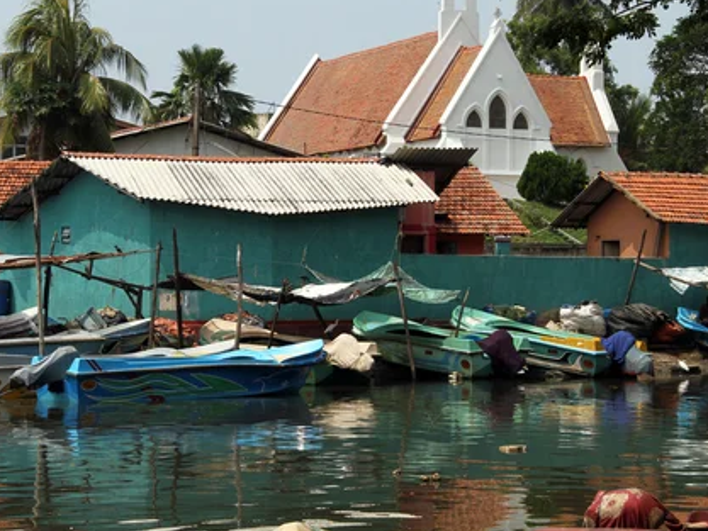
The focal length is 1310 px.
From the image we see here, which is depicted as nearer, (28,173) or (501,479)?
(501,479)

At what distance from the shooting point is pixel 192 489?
1343 centimetres

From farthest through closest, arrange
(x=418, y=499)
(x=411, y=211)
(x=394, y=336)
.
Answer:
1. (x=411, y=211)
2. (x=394, y=336)
3. (x=418, y=499)

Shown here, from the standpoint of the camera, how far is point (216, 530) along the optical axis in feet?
37.1

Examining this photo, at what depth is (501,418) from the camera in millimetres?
19711

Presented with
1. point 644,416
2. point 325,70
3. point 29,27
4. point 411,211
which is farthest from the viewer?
point 325,70

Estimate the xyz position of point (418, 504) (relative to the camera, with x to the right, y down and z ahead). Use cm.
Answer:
(61, 228, 1247)

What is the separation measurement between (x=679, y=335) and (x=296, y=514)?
18533 mm

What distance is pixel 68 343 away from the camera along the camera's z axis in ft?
77.0

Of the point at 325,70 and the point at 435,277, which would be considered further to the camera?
the point at 325,70

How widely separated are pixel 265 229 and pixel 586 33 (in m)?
16.9

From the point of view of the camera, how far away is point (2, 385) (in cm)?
2197

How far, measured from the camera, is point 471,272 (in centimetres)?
2886

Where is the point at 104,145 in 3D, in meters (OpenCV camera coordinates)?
(-7.31, -3.54, 38.67)

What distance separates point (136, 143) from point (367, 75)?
14993mm

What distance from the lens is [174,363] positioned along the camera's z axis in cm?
2113

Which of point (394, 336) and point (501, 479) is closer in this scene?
point (501, 479)

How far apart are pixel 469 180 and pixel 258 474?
20655mm

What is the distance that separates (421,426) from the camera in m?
18.6

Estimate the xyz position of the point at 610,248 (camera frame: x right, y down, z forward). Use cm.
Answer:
(660, -44, 3356)

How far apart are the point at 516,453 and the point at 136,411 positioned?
6.98 meters

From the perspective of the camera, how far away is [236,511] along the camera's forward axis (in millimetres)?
12215

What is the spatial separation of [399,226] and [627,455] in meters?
13.6
